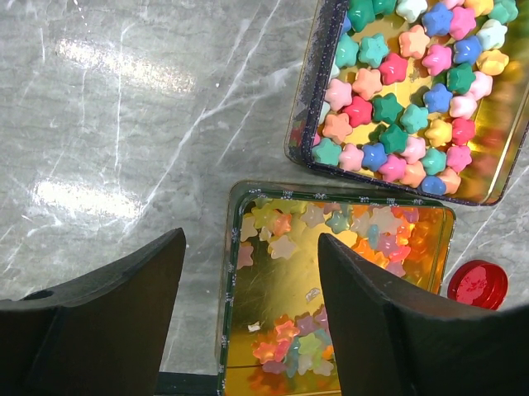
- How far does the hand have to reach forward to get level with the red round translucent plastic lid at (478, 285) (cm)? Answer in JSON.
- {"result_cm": 6.6}
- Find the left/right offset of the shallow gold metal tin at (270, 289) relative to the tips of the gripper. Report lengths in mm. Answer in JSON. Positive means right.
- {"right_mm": 12}
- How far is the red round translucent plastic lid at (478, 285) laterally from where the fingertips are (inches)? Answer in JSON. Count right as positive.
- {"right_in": 9.1}
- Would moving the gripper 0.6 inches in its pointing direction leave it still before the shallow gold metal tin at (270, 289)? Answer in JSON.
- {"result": true}
